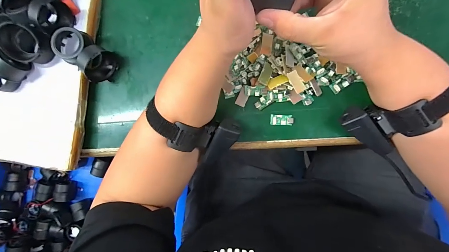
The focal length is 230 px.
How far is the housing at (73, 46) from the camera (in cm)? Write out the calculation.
Edge pixels: (53, 33), (83, 51)
Physical size ≈ 5.1 cm
Apparent size = sqrt((83 - 53)^2 + (51 - 33)^2) = 35 px
Depth = focal length * physical size / apparent size = 230 * 5.1 / 35 = 33.5 cm
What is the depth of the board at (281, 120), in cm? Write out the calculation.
Edge pixels: (270, 119), (294, 120)
Physical size ≈ 3.4 cm
Apparent size = sqrt((294 - 270)^2 + (120 - 119)^2) = 24 px
Depth = focal length * physical size / apparent size = 230 * 3.4 / 24 = 32.6 cm
